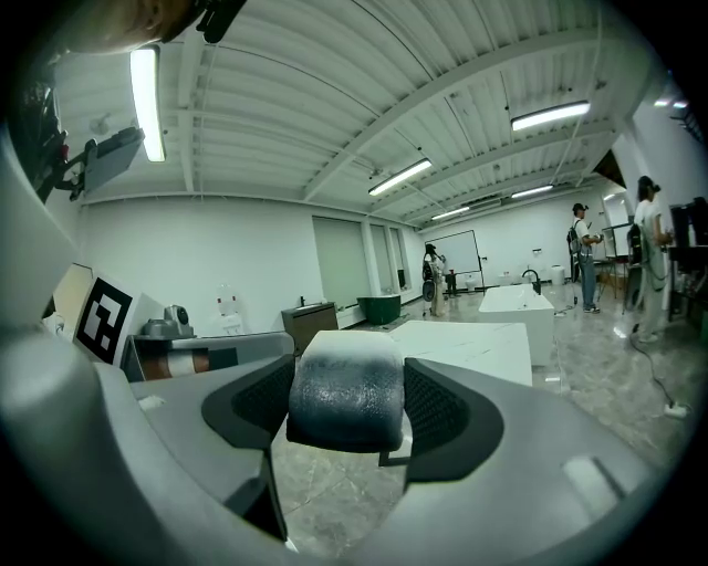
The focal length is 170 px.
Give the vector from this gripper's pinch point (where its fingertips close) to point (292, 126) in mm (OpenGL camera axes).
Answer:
(-670, 1763, -1331)

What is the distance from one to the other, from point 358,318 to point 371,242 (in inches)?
79.20

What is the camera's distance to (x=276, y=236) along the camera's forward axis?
8.934 ft

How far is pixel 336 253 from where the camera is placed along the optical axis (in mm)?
3712

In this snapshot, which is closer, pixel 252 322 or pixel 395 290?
pixel 252 322

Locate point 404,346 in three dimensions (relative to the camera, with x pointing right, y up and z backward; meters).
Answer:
(0.246, -0.328, -0.741)

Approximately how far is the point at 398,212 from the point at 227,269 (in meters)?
4.632

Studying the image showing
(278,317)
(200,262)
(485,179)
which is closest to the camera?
(200,262)

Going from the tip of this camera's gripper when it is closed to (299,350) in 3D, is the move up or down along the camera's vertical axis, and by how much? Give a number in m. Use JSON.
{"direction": "down", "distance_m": 1.031}

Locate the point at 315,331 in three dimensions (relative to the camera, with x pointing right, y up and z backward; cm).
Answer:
(-57.2, -83.2, -249.3)

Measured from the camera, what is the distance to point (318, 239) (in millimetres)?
3419

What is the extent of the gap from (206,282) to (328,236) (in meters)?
2.482

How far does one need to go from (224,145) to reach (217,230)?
4.096ft

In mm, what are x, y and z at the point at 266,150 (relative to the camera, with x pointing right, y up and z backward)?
(-1105, 1623, -1686)

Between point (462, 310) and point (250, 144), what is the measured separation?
471.1cm

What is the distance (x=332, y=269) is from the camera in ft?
11.738

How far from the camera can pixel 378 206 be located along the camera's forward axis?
397.7 centimetres

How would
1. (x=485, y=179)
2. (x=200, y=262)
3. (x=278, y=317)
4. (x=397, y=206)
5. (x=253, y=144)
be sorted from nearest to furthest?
(x=253, y=144)
(x=200, y=262)
(x=278, y=317)
(x=485, y=179)
(x=397, y=206)

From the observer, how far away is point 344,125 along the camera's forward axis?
156.3 centimetres

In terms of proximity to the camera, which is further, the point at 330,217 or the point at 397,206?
the point at 397,206

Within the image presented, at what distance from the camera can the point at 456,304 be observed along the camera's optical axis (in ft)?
12.454

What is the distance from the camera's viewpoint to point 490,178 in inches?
113.14

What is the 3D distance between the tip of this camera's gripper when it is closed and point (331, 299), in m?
3.405

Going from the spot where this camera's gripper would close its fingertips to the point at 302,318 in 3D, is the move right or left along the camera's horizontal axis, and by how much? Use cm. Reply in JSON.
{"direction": "left", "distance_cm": 73.6}

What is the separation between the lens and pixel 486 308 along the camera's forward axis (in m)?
1.450

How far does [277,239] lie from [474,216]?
17.770 ft

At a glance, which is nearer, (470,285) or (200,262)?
(200,262)
